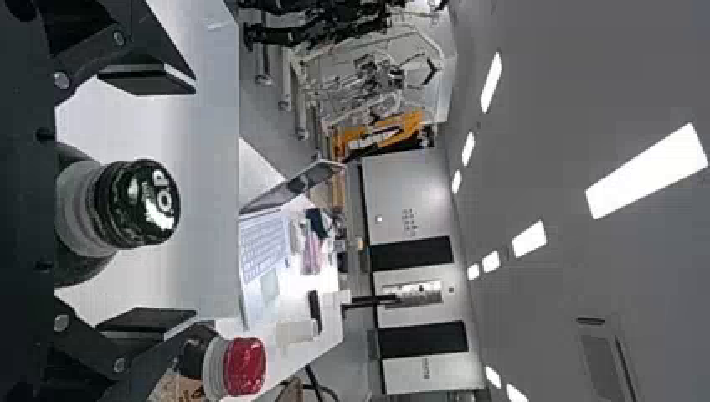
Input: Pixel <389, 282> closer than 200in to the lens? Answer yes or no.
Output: No
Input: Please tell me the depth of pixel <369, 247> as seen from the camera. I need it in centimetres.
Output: Its depth is about 776.4cm.
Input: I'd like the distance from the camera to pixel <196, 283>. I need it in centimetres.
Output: Approximately 37.2cm.
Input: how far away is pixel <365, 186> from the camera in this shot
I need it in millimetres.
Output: Roughly 7951mm.
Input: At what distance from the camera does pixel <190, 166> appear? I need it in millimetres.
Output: 399mm or so.
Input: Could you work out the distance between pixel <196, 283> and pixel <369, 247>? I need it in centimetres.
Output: I get 745.8cm.
